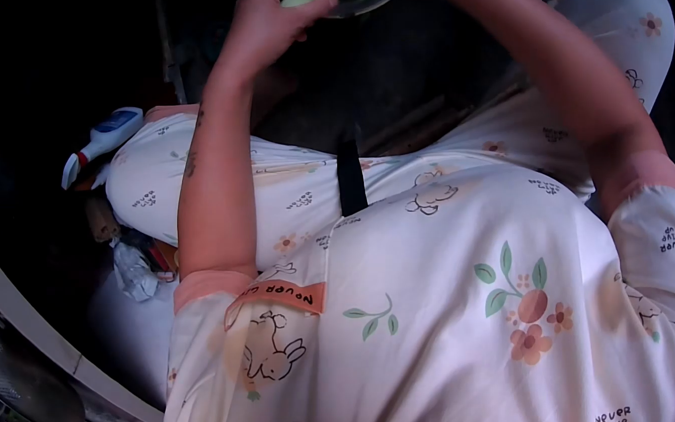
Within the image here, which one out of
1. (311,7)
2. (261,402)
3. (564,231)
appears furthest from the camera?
(311,7)

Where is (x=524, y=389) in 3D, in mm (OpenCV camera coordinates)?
(99, 91, 120)

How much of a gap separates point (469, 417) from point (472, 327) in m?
0.053

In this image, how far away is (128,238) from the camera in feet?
2.125

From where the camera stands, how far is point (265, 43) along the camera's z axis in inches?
9.85

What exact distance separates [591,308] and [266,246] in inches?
13.62

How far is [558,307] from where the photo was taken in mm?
127

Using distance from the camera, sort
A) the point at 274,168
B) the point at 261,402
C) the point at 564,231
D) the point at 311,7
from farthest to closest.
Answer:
the point at 274,168 → the point at 311,7 → the point at 261,402 → the point at 564,231

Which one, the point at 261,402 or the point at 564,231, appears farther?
the point at 261,402

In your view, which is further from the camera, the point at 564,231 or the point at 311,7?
the point at 311,7

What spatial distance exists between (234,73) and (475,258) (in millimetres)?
245

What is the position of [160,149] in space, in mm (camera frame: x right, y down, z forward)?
(-202, -74, 311)

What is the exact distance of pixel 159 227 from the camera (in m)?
0.329

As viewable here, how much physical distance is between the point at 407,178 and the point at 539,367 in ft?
0.797

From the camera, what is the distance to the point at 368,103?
720 millimetres

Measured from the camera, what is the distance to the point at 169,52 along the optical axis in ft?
1.670

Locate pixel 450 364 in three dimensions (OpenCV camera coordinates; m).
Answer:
(0.064, 0.085, 0.151)

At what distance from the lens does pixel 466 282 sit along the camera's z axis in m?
0.173

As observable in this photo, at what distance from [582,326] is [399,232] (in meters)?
0.136

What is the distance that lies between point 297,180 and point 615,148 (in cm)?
33.9

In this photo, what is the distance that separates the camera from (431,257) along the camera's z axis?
194 mm

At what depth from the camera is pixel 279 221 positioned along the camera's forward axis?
1.236 feet
